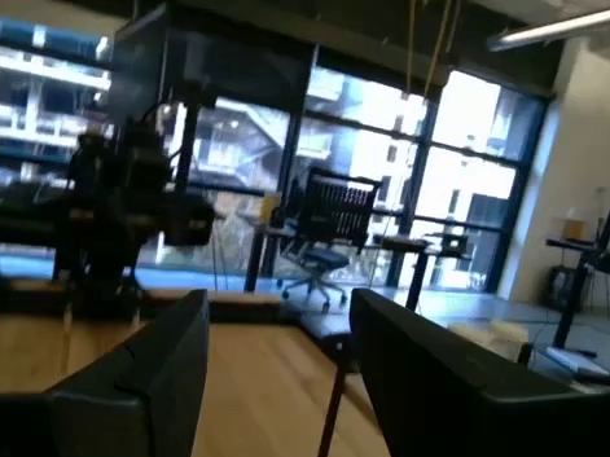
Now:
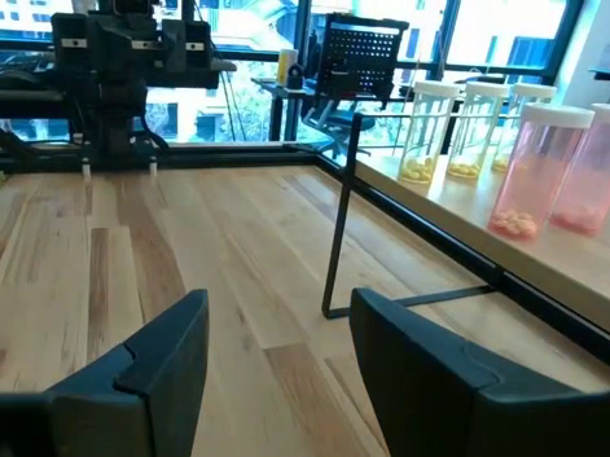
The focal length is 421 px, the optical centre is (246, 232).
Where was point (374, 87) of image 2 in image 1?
[351, 234]
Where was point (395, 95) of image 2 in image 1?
[370, 242]
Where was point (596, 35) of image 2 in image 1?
[542, 204]
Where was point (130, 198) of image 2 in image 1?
hidden
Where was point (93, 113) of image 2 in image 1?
[85, 261]
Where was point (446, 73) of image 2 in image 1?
[414, 222]
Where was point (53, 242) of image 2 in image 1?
hidden
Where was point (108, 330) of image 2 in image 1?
out of view
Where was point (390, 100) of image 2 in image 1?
[365, 247]
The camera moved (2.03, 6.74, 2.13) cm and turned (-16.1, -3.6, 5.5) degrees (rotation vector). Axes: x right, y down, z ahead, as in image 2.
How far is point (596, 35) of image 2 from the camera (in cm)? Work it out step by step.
In image 1: (542, 204)
Lens distortion: small
With the camera's turn undone = (542, 204) rotated by (16.1, 3.6, -5.5) degrees = (597, 41)
Parallax in y = 41 - 35 = 6 px, too small to triangulate
Estimated depth: about 388.5 cm
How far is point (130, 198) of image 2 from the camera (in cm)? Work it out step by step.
In image 1: hidden, so can't triangulate
Estimated depth: about 59.4 cm
